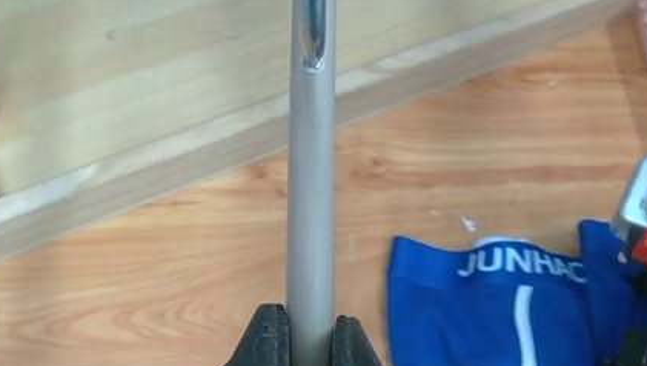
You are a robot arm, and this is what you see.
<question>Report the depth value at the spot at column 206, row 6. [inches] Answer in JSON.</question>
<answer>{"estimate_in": 21.3}</answer>
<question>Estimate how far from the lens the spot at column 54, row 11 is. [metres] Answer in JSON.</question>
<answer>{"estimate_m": 0.516}</answer>
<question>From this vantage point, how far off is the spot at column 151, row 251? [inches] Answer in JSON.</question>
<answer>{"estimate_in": 17.8}</answer>
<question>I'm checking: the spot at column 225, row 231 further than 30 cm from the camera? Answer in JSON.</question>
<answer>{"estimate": true}</answer>
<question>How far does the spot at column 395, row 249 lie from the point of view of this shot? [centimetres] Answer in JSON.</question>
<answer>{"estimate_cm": 47.4}</answer>
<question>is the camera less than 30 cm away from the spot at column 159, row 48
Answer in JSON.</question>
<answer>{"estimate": false}</answer>
